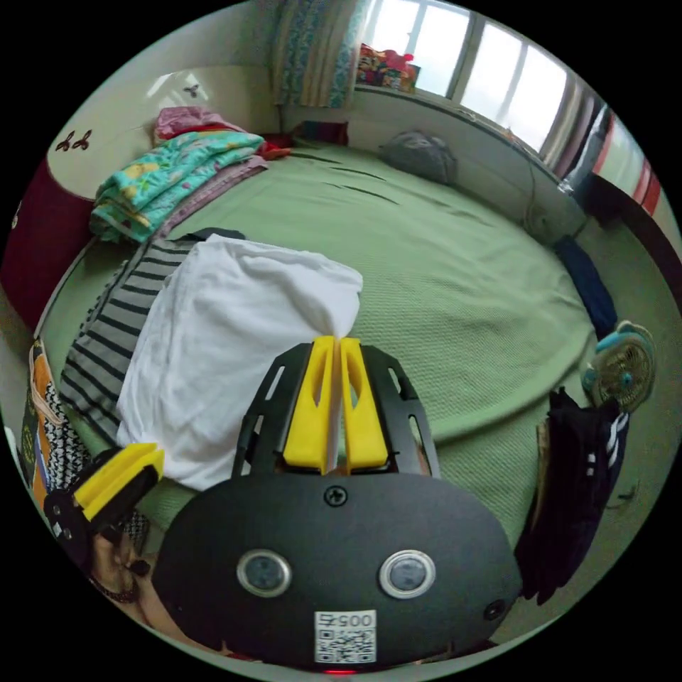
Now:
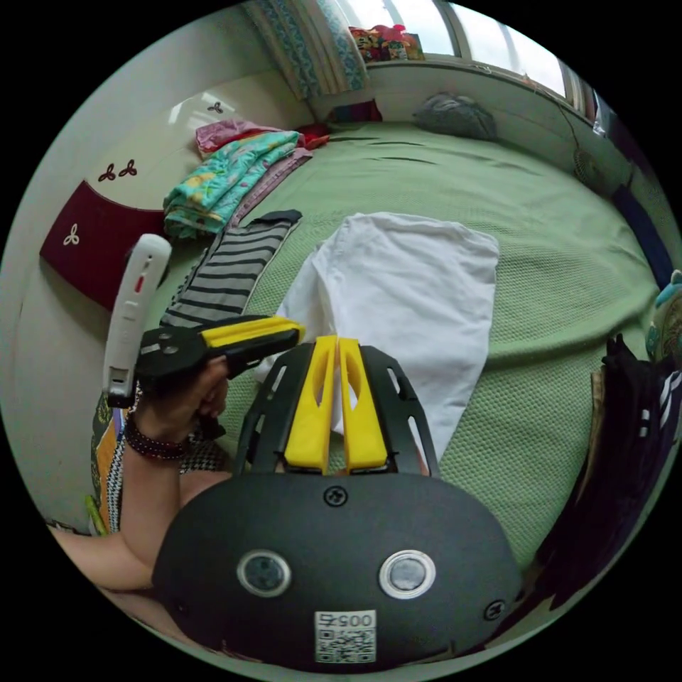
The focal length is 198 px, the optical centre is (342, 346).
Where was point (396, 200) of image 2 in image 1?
[355, 240]
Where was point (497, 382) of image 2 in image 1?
[457, 453]
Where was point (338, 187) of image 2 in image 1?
[290, 211]
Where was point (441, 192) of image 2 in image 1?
[402, 238]
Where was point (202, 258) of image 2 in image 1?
[119, 274]
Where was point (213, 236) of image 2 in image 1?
[136, 246]
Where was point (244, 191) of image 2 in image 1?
[184, 194]
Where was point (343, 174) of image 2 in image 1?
[298, 196]
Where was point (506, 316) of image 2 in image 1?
[465, 385]
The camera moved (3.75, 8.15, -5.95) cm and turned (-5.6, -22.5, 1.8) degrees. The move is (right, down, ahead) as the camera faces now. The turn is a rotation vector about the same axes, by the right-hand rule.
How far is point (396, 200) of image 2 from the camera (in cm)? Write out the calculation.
Same point in image 1: (355, 240)
Lens distortion: too large to triangulate
Estimated depth ≈ 39.4 cm
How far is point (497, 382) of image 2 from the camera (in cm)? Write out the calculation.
Same point in image 1: (457, 453)
Lens distortion: too large to triangulate
Estimated depth ≈ 23.1 cm
